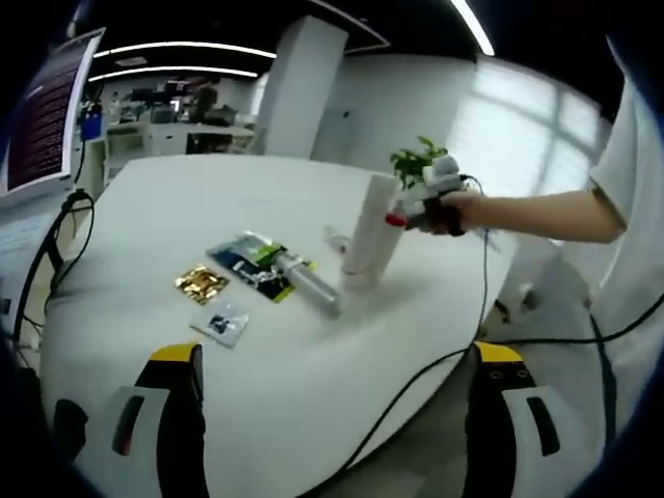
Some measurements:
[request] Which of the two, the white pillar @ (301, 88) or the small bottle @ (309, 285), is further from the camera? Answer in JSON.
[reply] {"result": "white pillar"}
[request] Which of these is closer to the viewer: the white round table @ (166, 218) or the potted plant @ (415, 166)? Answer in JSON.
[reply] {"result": "white round table"}
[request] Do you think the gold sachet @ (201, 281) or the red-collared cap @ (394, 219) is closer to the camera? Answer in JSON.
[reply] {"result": "gold sachet"}
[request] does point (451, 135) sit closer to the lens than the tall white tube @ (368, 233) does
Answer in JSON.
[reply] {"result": false}
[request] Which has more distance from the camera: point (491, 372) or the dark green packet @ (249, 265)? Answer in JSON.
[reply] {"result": "dark green packet @ (249, 265)"}
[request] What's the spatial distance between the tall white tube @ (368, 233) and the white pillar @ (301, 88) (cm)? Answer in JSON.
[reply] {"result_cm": 296.1}
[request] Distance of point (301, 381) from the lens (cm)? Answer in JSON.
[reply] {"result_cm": 20.5}
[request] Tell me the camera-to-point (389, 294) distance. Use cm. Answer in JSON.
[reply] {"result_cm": 38.3}
